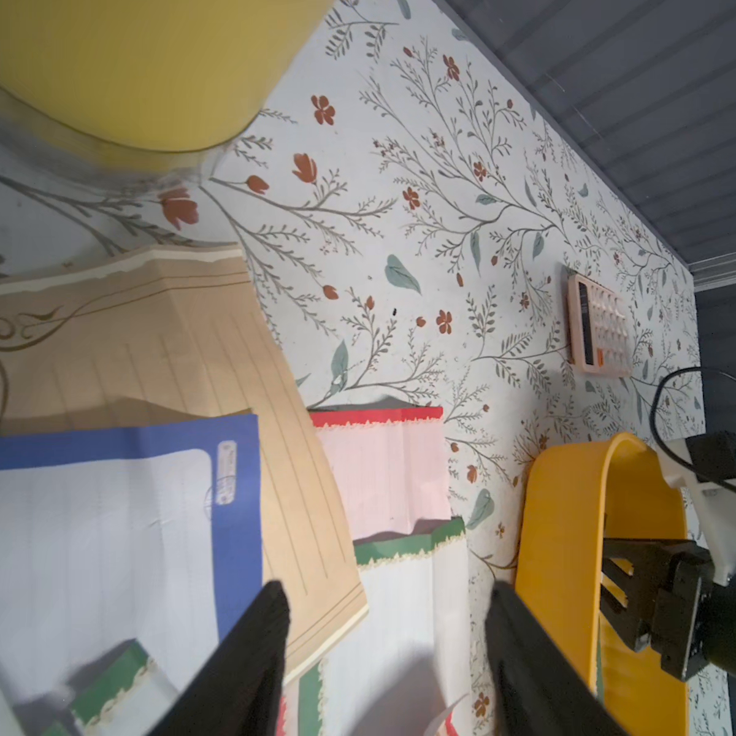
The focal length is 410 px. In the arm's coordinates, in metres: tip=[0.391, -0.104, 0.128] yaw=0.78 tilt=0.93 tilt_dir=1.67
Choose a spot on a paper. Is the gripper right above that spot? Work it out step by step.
Paper: pixel (137, 341)
Going straight down, the gripper lands at: (232, 540)
Offset right in the image ≈ -0.041 m
Offset up in the image ≈ 0.071 m
Image right, in the arm's axes = (cos(yaw), sin(yaw)) = (cos(0.78), sin(0.78)) = (0.711, 0.703)
Image up, in the arm's axes = (-sin(yaw), cos(yaw)) = (-0.703, 0.711)
Move = offset right × image right + offset up × image up = -0.041 × (0.711, 0.703) + 0.071 × (-0.703, 0.711) = (-0.079, 0.022) m
Goal = tip + move = (0.391, -0.104) + (-0.079, 0.022) = (0.312, -0.082) m
Length of the move = √((-0.079)² + 0.022²) = 0.082 m
Lined up (within 0.02 m)? 0.082 ≥ 0.02, so no
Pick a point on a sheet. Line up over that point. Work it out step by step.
Sheet: pixel (88, 535)
Going straight down, the gripper lands at: (232, 540)
Offset right in the image ≈ -0.048 m
Offset up in the image ≈ 0.007 m
Image right, in the arm's axes = (cos(yaw), sin(yaw)) = (cos(0.78), sin(0.78)) = (0.711, 0.703)
Image up, in the arm's axes = (-sin(yaw), cos(yaw)) = (-0.703, 0.711)
Move = offset right × image right + offset up × image up = -0.048 × (0.711, 0.703) + 0.007 × (-0.703, 0.711) = (-0.039, -0.029) m
Goal = tip + move = (0.391, -0.104) + (-0.039, -0.029) = (0.352, -0.133) m
Length of the move = √((-0.039)² + (-0.029)²) = 0.049 m
Lined up before moving (within 0.02 m)? 0.049 ≥ 0.02, so no
